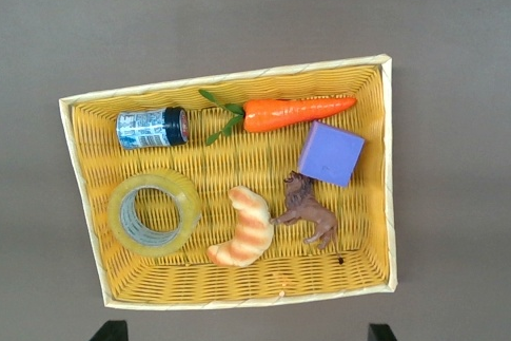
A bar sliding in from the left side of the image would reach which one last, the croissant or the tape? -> The croissant.
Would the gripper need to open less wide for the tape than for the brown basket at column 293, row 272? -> Yes.
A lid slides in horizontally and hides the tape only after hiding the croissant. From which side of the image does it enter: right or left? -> Right.
